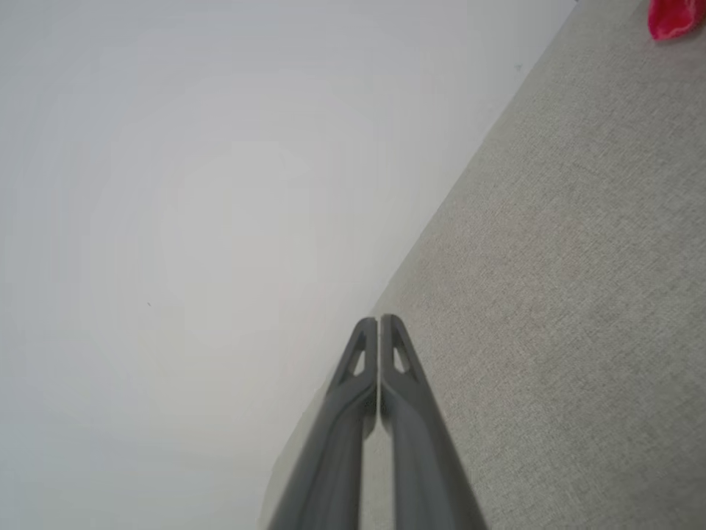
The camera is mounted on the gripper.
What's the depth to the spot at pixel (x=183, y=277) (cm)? 54.7 centimetres
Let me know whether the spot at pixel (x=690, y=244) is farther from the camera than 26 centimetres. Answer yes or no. no
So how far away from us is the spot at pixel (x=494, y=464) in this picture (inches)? 7.8 inches
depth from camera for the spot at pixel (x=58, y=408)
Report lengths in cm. 63.3 centimetres
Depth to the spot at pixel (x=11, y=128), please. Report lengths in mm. 436 millimetres
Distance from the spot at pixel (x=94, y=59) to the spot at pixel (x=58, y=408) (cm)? 56.9 centimetres
